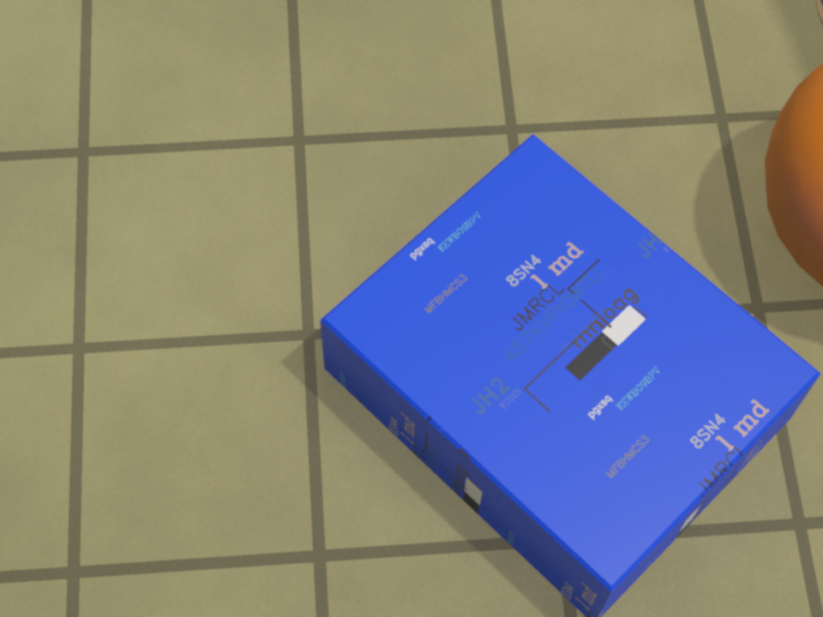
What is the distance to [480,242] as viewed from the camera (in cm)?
33.8

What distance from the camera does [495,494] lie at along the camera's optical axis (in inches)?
12.54

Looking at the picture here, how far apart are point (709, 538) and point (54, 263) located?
16.9cm

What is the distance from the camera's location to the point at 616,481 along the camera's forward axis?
0.314 metres

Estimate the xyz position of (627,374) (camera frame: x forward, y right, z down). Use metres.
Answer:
(0.325, 0.047, 0.014)

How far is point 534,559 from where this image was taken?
0.330m

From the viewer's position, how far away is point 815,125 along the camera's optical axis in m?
0.329

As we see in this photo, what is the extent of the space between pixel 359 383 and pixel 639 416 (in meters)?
0.064

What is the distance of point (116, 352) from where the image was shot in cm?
35.6

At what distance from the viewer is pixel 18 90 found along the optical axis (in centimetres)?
38.7

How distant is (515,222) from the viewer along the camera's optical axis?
340 mm

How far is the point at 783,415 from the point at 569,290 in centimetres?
5.4

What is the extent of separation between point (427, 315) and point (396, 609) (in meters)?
0.065

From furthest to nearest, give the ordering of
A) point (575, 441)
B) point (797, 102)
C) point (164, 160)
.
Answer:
point (164, 160) > point (797, 102) > point (575, 441)

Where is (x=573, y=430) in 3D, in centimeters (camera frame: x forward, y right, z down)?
(31.9, 3.4, 2.6)

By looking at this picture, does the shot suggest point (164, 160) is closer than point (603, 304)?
No

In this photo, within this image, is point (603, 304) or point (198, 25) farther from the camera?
point (198, 25)

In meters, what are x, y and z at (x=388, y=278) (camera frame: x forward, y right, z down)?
(0.334, -0.005, -0.007)

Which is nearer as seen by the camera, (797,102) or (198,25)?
(797,102)

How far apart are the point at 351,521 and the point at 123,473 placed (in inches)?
2.11

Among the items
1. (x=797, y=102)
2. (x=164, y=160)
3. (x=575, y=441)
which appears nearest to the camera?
(x=575, y=441)

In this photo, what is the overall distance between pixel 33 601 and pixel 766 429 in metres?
0.164

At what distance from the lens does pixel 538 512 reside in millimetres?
311
